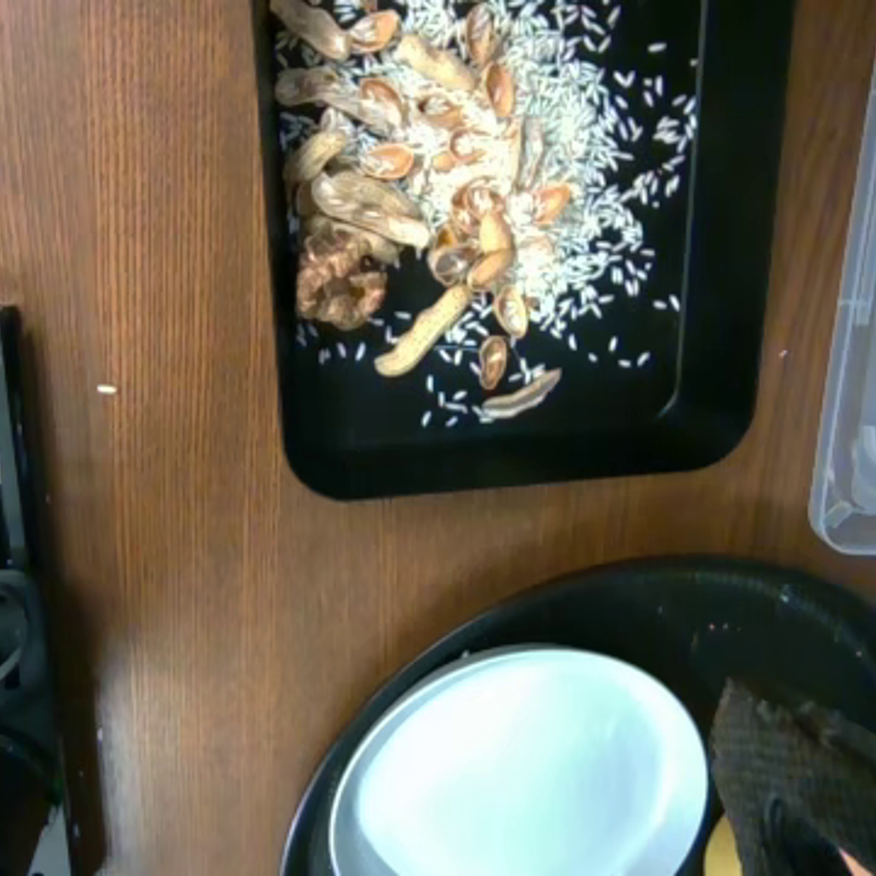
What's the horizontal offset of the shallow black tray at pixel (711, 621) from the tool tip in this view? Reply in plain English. The side-to-side move that centers the gripper on the shallow black tray at pixel (711, 621) is 18.0 centimetres right.
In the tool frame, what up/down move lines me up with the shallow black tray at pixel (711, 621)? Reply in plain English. The up/down offset of the shallow black tray at pixel (711, 621) from the tool axis, in gripper coordinates, is 17.2 centimetres down.
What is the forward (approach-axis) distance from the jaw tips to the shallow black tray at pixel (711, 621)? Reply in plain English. The gripper's remaining advance to be level with the shallow black tray at pixel (711, 621) is 23.1 centimetres.
